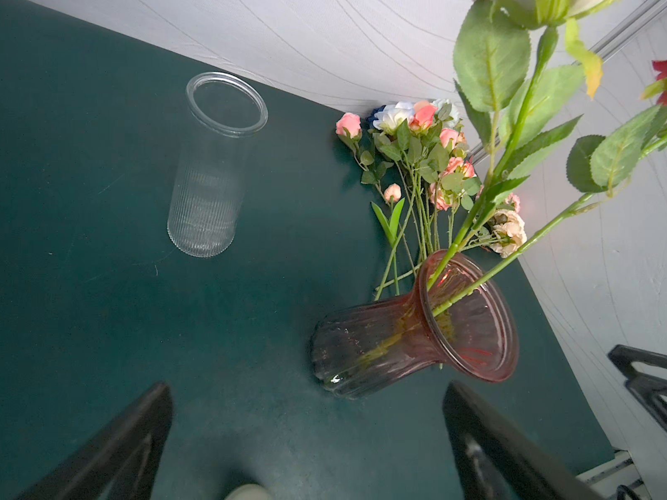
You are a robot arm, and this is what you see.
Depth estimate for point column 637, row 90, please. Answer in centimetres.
Around 65.0 centimetres.
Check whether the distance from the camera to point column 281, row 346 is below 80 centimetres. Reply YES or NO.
YES
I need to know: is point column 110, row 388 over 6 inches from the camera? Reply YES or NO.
YES
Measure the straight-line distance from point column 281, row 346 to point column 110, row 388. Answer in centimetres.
approx 18.1 centimetres
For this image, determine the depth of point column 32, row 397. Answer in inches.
Close to 8.9 inches.
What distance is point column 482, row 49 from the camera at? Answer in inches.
It's roughly 6.6 inches from the lens.
